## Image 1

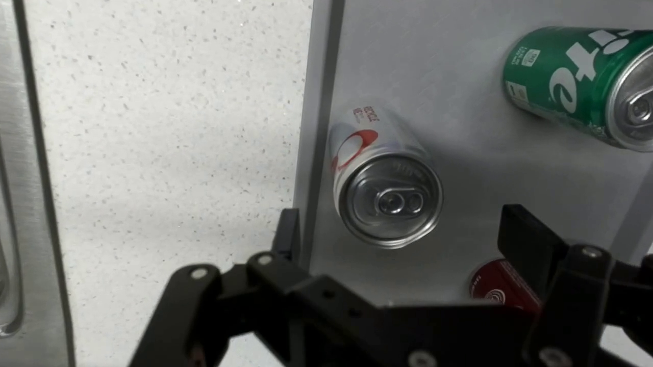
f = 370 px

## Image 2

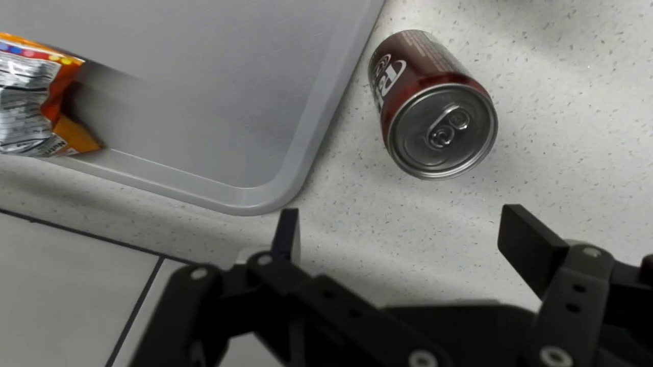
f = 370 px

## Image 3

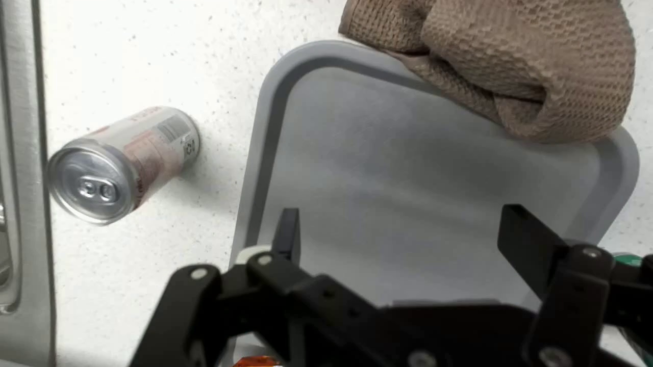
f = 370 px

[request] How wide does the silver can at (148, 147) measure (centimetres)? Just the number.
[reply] 5.5
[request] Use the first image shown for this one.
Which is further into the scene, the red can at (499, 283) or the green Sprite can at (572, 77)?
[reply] red can
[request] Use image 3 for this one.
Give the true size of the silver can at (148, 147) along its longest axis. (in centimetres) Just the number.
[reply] 11.4
